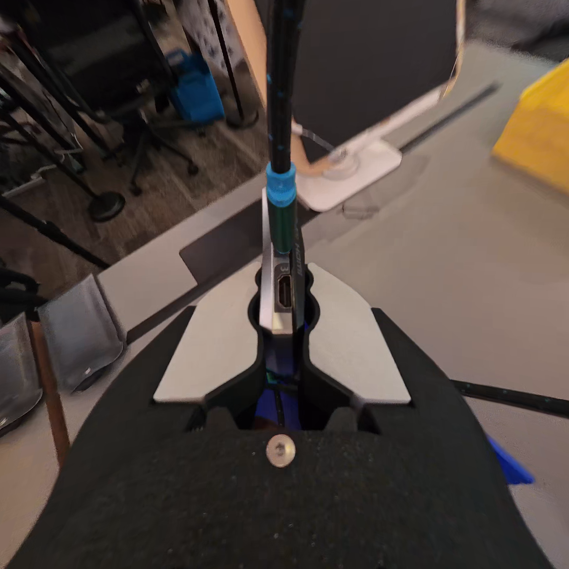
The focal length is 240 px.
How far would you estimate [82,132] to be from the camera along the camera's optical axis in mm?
2024

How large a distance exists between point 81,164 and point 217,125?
1.08 m

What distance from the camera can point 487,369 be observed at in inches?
12.55

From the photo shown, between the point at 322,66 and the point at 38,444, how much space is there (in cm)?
66.4

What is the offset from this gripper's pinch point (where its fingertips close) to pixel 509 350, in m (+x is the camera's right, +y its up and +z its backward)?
(0.308, -0.100, -0.182)

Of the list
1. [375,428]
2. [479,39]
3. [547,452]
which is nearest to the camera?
[375,428]

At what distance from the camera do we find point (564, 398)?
295 mm

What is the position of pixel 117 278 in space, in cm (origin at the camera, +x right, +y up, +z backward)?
(-32.6, 1.2, -46.5)

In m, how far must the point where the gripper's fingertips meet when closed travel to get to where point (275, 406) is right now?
0.24

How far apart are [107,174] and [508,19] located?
3.29 metres

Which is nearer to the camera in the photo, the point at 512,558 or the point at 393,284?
the point at 512,558

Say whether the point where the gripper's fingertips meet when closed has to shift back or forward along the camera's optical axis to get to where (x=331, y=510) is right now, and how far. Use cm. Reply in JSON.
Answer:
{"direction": "back", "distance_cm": 10.2}

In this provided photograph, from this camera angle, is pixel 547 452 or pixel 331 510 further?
pixel 547 452

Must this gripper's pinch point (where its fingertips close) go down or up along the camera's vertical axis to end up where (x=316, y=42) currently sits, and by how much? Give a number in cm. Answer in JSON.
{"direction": "up", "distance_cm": 27.5}

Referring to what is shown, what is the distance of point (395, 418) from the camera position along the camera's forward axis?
0.06 m

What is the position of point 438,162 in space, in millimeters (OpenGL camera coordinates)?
(312, 246, -483)

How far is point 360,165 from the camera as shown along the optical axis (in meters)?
0.50

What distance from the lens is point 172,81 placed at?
127.9 centimetres

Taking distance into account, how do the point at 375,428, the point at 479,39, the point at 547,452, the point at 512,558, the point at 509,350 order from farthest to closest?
the point at 479,39
the point at 509,350
the point at 547,452
the point at 375,428
the point at 512,558

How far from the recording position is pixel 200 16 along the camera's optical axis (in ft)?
5.24

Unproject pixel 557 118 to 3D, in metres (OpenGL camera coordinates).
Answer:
(0.419, 0.255, -0.367)

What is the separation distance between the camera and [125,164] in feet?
5.72

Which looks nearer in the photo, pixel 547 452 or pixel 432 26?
pixel 547 452

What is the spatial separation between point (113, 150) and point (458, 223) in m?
2.21

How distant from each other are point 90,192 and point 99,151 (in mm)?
692

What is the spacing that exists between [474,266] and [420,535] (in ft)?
1.47

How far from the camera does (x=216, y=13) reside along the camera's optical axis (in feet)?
4.21
